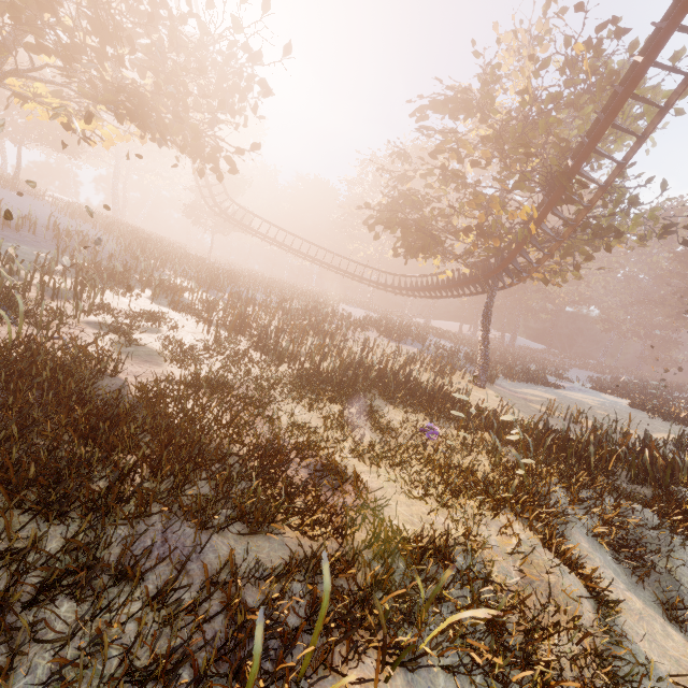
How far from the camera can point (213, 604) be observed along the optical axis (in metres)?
3.48

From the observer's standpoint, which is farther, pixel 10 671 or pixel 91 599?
pixel 91 599

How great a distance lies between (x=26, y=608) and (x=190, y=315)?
13.6 meters

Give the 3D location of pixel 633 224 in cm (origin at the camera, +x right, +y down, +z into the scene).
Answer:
(1520, -629, 1805)

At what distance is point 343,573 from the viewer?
4168mm

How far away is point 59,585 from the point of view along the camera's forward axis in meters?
3.03

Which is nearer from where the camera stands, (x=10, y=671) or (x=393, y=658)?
(x=10, y=671)

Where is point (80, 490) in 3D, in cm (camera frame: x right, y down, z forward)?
(-322, 179, 420)

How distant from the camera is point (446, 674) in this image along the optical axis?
3.82 metres

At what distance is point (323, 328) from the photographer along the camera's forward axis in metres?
20.9

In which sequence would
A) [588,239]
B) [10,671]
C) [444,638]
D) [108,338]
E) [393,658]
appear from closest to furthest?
[10,671] < [393,658] < [444,638] < [108,338] < [588,239]

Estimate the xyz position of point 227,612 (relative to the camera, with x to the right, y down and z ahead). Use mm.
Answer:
(-1170, 2691, 3451)

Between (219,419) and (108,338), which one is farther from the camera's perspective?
(108,338)

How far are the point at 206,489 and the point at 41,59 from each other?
53.7 feet

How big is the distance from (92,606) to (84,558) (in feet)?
2.43

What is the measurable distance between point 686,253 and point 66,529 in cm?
7638

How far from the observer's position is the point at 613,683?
464cm

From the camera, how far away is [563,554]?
6.24m

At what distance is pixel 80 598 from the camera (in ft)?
9.75

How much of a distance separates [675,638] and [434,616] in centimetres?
503

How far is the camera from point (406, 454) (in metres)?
9.41

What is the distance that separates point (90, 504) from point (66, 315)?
8.02 metres

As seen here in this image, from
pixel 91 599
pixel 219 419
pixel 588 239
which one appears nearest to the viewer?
pixel 91 599
